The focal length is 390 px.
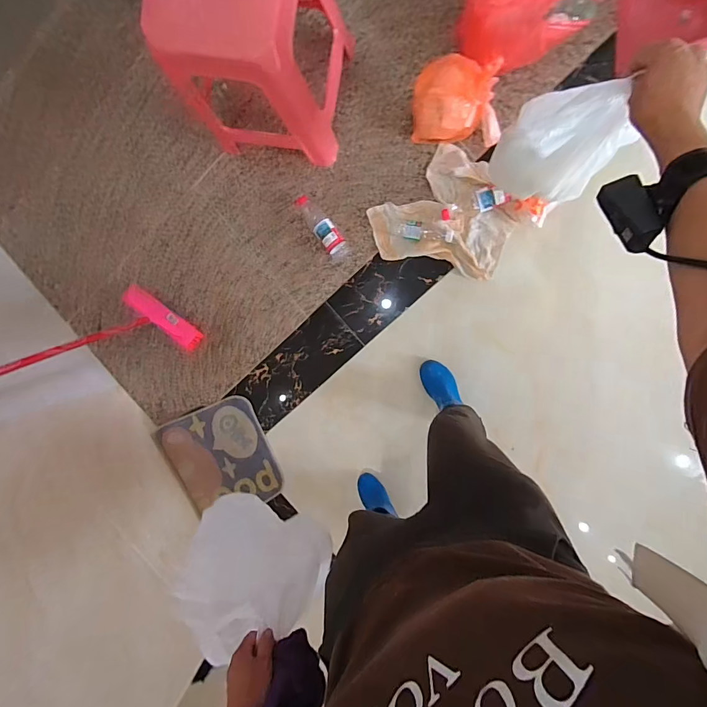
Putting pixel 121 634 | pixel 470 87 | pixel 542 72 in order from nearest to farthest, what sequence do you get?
pixel 121 634 → pixel 470 87 → pixel 542 72

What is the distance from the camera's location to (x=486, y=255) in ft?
3.894

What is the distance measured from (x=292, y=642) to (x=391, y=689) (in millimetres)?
411

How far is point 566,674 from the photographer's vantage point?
18.6cm

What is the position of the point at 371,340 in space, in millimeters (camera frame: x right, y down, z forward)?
(59, -43, 1261)

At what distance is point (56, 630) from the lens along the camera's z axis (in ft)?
2.705

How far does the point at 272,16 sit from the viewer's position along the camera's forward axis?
2.513 feet

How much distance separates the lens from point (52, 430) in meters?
1.158

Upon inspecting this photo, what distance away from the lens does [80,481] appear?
1.108 metres

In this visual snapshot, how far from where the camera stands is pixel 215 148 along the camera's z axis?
125.6 centimetres

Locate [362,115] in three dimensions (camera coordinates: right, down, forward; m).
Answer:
(0.027, -0.722, 1.184)

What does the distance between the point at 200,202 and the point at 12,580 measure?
1.097 m

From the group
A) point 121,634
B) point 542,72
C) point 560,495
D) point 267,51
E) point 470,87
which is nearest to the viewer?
point 267,51

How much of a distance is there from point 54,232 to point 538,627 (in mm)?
1692

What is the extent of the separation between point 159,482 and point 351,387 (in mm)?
681

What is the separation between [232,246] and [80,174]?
1.874ft

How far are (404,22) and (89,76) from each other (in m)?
1.041

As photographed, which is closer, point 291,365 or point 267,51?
point 267,51

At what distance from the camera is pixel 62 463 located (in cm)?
111.4

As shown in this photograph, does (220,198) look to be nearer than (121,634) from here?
No

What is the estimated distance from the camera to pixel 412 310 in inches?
48.93

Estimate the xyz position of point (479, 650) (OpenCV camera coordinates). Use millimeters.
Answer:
(75, 177, 231)

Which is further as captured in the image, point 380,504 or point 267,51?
point 380,504
